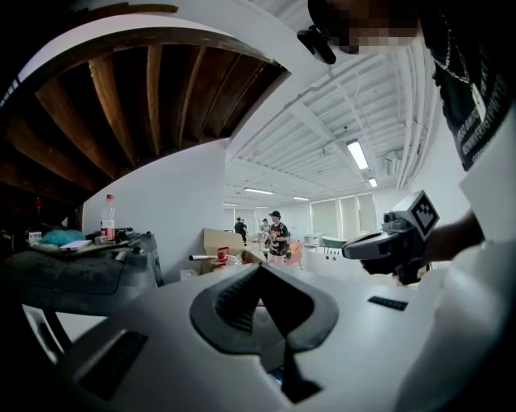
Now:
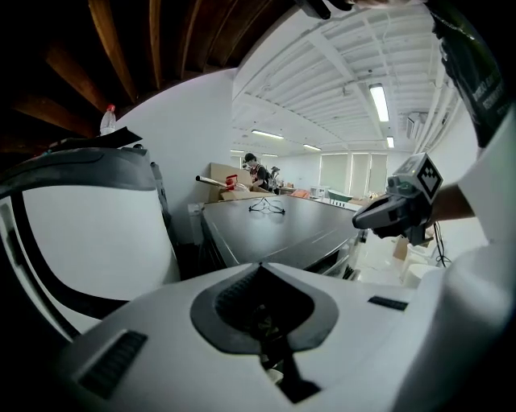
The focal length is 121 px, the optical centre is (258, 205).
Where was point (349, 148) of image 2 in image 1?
[335, 194]
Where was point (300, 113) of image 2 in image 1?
[287, 171]
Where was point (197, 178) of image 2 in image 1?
[190, 257]
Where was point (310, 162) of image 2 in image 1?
[300, 211]
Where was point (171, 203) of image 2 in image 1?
[164, 268]
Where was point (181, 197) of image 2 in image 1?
[174, 261]
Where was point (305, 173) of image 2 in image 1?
[297, 222]
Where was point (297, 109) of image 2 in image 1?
[284, 168]
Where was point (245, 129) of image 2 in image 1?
[238, 187]
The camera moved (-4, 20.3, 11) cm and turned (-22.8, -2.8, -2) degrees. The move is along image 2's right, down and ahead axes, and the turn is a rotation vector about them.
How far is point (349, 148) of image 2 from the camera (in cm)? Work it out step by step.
Same point in image 1: (335, 194)
Lens distortion: too large to triangulate
Depth ≈ 452.0 cm
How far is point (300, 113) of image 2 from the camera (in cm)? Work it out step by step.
Same point in image 1: (287, 171)
Lens distortion: too large to triangulate
Depth ≈ 256.8 cm
